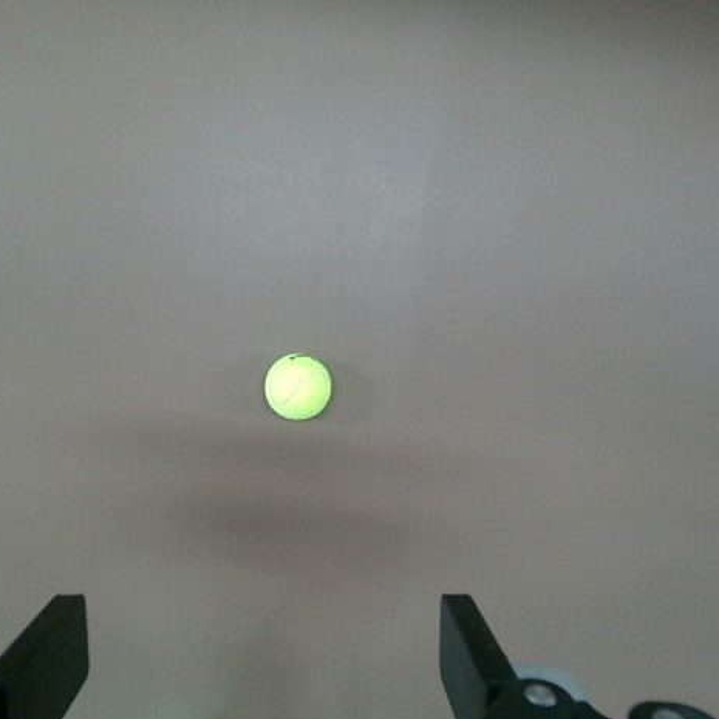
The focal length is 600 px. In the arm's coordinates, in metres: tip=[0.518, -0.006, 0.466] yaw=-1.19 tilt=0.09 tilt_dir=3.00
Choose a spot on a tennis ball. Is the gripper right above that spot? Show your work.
Tennis ball: pixel (296, 385)
Where the gripper would land: (313, 367)
Error right in the picture ≈ -0.017 m
Error up in the picture ≈ -0.017 m
Picture right, in the arm's axes = (cos(yaw), sin(yaw)) = (cos(-1.19), sin(-1.19)) = (0.372, -0.928)
Picture up, in the arm's axes = (-sin(yaw), cos(yaw)) = (0.928, 0.372)
Move = error right · picture right + error up · picture up = -0.017 · (0.372, -0.928) + (-0.017) · (0.928, 0.372) = (-0.022, 0.009) m
Target = tip + move = (0.518, -0.006) + (-0.022, 0.009) = (0.496, 0.003) m
Distance to move = √((-0.022)² + 0.009²) = 0.024 m
Lined up (within 0.02 m)? 0.024 ≥ 0.02, so no
